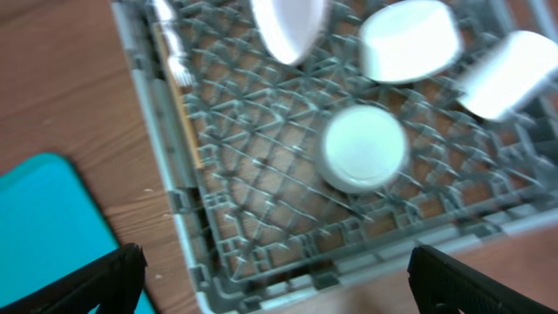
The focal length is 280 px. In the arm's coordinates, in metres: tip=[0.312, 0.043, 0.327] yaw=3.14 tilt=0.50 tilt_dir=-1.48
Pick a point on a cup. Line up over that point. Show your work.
Cup: pixel (511, 71)
Where the gripper would land: (288, 193)
Gap right in the image ≈ 0.283 m
Gap up in the image ≈ 0.160 m
Image right, in the arm's axes = (cos(yaw), sin(yaw)) = (cos(3.14), sin(3.14)) = (-1.000, 0.002)
Image up, in the arm's axes = (-sin(yaw), cos(yaw)) = (-0.002, -1.000)
Move = gap right · image right + gap up · image up = 0.283 · (-1.000, 0.002) + 0.160 · (-0.002, -1.000) = (-0.283, -0.159) m
Goal = tip + move = (0.312, 0.043) + (-0.283, -0.159) = (0.029, -0.116) m
Distance to move = √((-0.283)² + (-0.159)²) = 0.325 m
Lined up before moving (within 0.02 m)? 0.325 ≥ 0.02, so no
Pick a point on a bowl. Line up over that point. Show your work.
Bowl: pixel (364, 149)
Where the gripper would land: (288, 193)
Gap right in the image ≈ 0.091 m
Gap up in the image ≈ 0.058 m
Image right, in the arm's axes = (cos(yaw), sin(yaw)) = (cos(3.14), sin(3.14)) = (-1.000, 0.002)
Image up, in the arm's axes = (-sin(yaw), cos(yaw)) = (-0.002, -1.000)
Move = gap right · image right + gap up · image up = 0.091 · (-1.000, 0.002) + 0.058 · (-0.002, -1.000) = (-0.091, -0.058) m
Goal = tip + move = (0.312, 0.043) + (-0.091, -0.058) = (0.221, -0.015) m
Distance to move = √((-0.091)² + (-0.058)²) = 0.108 m
Lined up before moving (within 0.02 m)? 0.108 ≥ 0.02, so no
